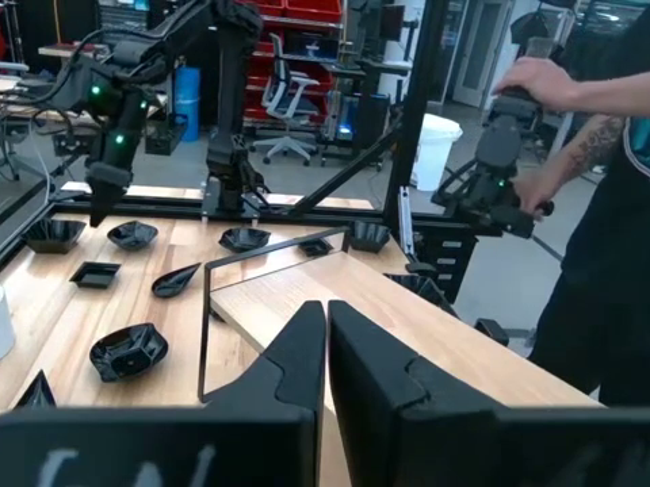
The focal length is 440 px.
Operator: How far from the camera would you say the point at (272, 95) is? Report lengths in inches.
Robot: 157.8 in.
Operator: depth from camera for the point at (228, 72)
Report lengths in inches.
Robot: 31.3 in.
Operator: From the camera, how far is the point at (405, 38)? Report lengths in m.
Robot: 3.691 m.
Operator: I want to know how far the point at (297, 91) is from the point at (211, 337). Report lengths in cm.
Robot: 370.4 cm.
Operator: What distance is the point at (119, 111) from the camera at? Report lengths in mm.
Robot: 590 mm.
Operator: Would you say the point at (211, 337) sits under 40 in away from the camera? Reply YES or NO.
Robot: YES.
